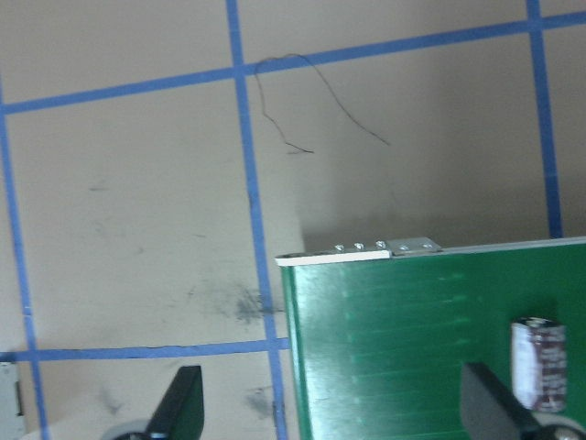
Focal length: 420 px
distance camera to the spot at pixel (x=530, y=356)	27.6 cm.
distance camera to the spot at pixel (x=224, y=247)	37.5 cm.
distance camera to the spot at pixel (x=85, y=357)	40.0 cm.
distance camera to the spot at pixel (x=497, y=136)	33.8 cm.
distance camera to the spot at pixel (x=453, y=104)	34.2 cm.
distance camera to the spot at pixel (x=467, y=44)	33.7 cm.
